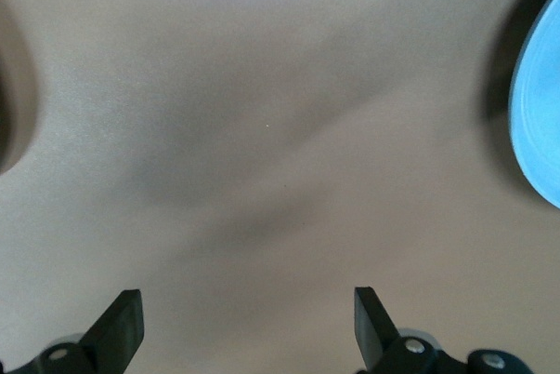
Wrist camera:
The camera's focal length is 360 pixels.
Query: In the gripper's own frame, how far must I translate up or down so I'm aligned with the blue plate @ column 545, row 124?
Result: up by 0.076m
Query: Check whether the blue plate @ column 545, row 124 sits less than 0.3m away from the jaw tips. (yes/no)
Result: yes
